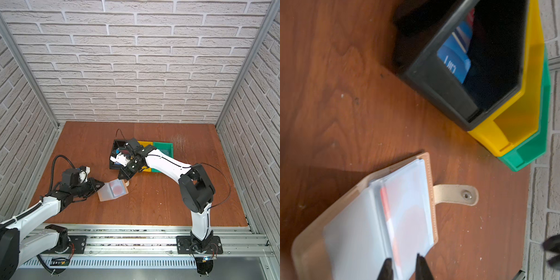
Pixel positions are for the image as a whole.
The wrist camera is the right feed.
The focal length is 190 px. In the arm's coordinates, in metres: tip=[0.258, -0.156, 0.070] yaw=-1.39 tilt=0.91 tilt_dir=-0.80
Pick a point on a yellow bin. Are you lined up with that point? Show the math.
Yellow bin: pixel (516, 124)
Where the gripper would land, going straight down: (345, 235)
Error right in the image ~ 0.266 m
Error up in the image ~ 0.100 m
Image right, in the arm's axes = (cos(yaw), sin(yaw)) = (cos(-1.39), sin(-1.39)) = (0.180, -0.984)
Image up, in the arm's axes = (-sin(yaw), cos(yaw)) = (0.984, 0.180)
Move = error right * image right + error up * image up = 0.266 * (0.180, -0.984) + 0.100 * (0.984, 0.180) = (0.146, -0.244) m
New position = tip + move = (0.258, -0.156) + (0.146, -0.244) = (0.404, -0.400) m
Distance to move = sqrt(0.146**2 + (-0.244)**2) = 0.284 m
Lined up (within 0.02 m)? 0.284 >= 0.02, so no
